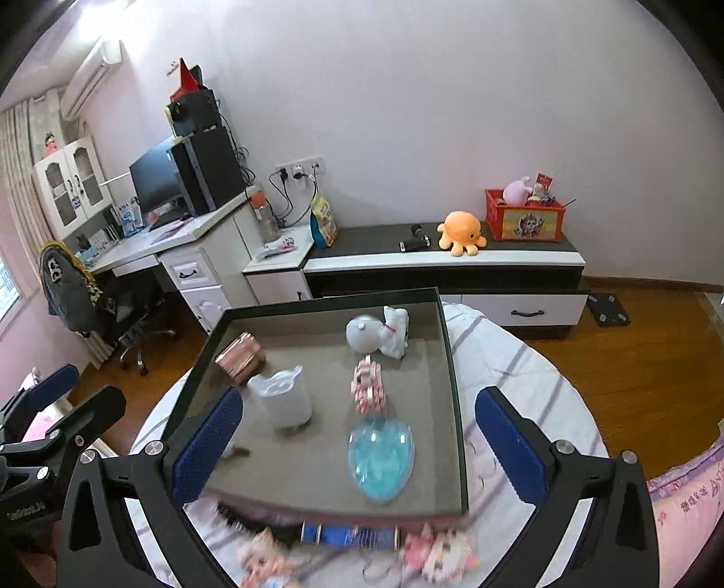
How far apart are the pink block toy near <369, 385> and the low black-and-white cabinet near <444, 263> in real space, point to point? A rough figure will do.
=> 84 centimeters
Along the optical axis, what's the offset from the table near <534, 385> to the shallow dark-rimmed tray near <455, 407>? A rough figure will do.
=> -4 centimeters
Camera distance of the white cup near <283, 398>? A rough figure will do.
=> 24 centimeters
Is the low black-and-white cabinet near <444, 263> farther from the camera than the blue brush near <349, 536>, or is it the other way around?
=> the low black-and-white cabinet
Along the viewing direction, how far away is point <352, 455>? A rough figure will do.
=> 22 centimeters
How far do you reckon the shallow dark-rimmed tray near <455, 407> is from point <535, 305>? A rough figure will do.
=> 103 centimeters
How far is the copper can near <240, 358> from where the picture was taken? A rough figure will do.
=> 30 centimeters
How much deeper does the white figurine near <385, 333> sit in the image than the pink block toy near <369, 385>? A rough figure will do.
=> 6 centimeters
